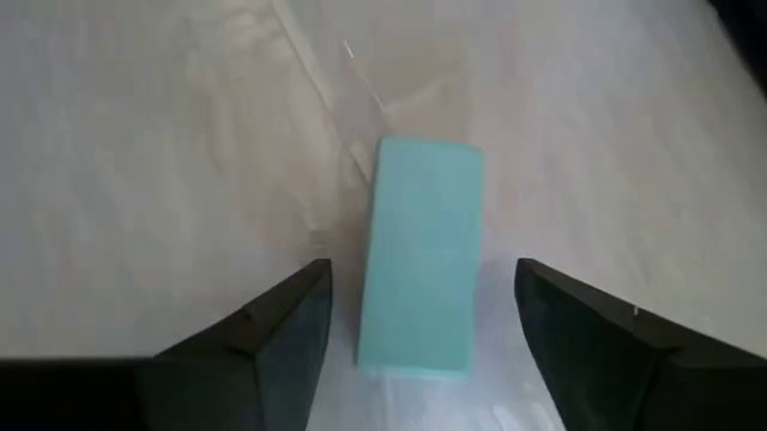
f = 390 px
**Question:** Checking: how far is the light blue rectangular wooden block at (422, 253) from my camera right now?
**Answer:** 100 mm

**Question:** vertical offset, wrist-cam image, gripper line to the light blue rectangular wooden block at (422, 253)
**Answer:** up by 11 mm

